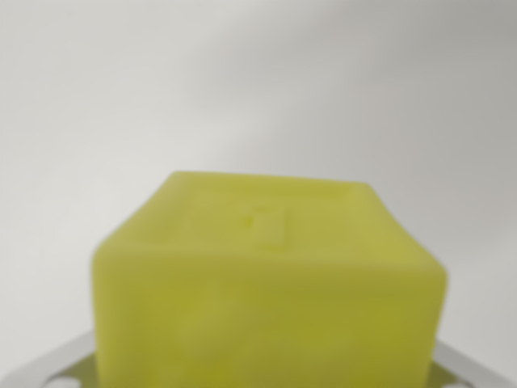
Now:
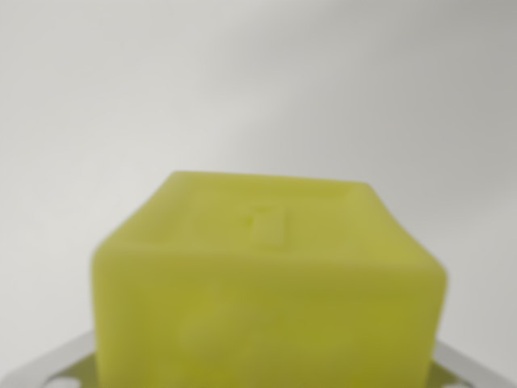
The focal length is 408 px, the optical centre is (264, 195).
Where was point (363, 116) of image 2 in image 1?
[380, 124]
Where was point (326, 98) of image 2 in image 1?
[336, 102]
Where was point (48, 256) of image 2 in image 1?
[12, 286]
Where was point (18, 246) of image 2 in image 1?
out of view
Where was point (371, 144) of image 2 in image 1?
[388, 156]
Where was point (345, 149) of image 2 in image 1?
[358, 162]
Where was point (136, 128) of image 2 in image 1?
[112, 138]
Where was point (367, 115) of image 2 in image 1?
[385, 123]
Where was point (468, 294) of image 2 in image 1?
[498, 327]
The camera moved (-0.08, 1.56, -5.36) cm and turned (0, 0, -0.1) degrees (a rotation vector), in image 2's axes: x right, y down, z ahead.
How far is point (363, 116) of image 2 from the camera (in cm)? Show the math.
Same point in image 1: (380, 124)
Lens distortion: small
Corrected for the turn = (380, 124) rotated by (0, 0, 0.1) degrees = (380, 124)
Shift in x = 380 - 363 = 17 px
Pixels from centre = 380 - 264 = 116 px
Depth = (focal length * move right - pixels from centre * move ahead) / shift = (408 * (-0.08) - 116 * (-5.36)) / 17 = (-32.64 - (-621.76)) / 17 = 589.12 / 17 = 34.7 cm
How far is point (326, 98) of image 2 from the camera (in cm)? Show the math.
Same point in image 1: (336, 102)
Lens distortion: small
Corrected for the turn = (336, 102) rotated by (0, 0, 0.1) degrees = (336, 102)
Shift in x = 336 - 326 = 10 px
Pixels from centre = 336 - 264 = 72 px
Depth = (focal length * move right - pixels from centre * move ahead) / shift = (408 * (-0.08) - 72 * (-5.36)) / 10 = (-32.64 - (-385.92)) / 10 = 353.28 / 10 = 35.3 cm
